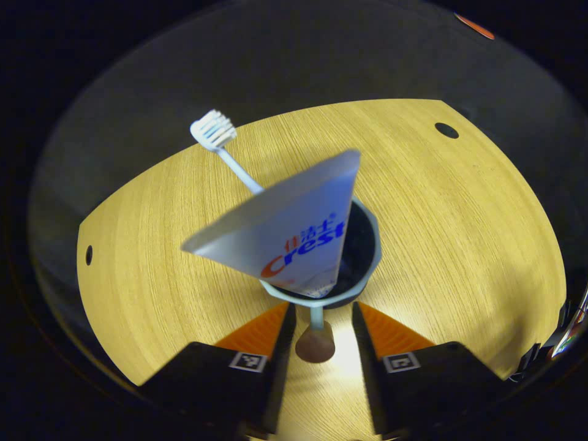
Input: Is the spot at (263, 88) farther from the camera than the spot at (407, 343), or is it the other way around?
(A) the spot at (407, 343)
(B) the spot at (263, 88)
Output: (B)
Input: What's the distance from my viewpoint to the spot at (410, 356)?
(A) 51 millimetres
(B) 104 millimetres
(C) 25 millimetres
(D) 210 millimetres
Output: (A)
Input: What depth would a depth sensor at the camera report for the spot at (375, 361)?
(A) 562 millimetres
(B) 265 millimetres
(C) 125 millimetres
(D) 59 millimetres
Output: (D)
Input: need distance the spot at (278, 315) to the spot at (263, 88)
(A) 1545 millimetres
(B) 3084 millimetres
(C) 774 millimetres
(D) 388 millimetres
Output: (D)
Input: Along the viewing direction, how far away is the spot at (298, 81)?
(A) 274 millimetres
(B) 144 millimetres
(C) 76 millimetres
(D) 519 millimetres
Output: (A)
